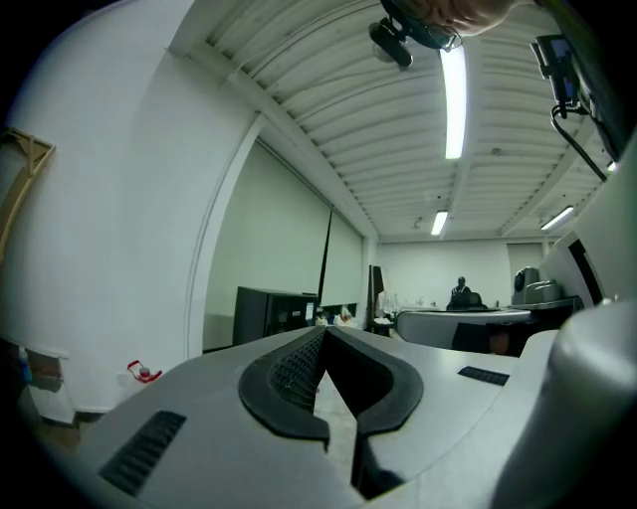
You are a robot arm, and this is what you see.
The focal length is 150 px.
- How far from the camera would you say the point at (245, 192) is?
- 1365 millimeters
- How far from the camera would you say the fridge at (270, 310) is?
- 717 millimeters
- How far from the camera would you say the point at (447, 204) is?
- 2492 millimeters
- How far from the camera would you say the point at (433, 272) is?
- 3644 millimeters
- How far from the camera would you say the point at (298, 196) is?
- 2073 millimeters
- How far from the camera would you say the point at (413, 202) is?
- 2754 millimeters
